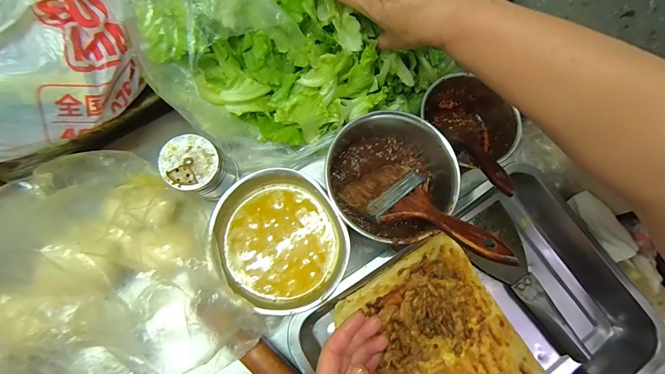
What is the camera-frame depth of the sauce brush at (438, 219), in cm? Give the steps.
Edges: (338, 194), (512, 251)
Actual size across the line of sight ~ 20.6 cm
Size in pixels = sqrt((512 - 338)**2 + (251 - 194)**2) = 183 px
Focal length ~ 310 px
Distance from the camera = focal length * actual size / size in pixels = 310 * 20.6 / 183 = 34.9 cm
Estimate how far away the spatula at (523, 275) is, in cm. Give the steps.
Edges: (478, 212), (581, 362)
Actual size across the line of sight ~ 24.2 cm
Size in pixels = sqrt((581 - 478)**2 + (362 - 212)**2) = 182 px
Distance from the camera = focal length * actual size / size in pixels = 310 * 24.2 / 182 = 41.2 cm
